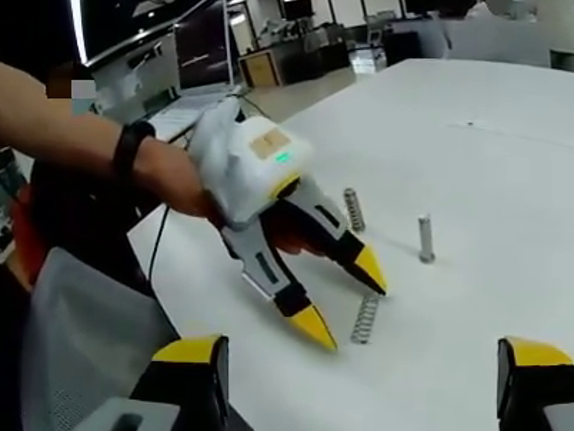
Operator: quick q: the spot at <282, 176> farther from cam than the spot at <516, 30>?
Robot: no
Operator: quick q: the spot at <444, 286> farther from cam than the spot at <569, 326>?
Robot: yes
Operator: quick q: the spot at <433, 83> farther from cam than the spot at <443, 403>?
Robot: yes
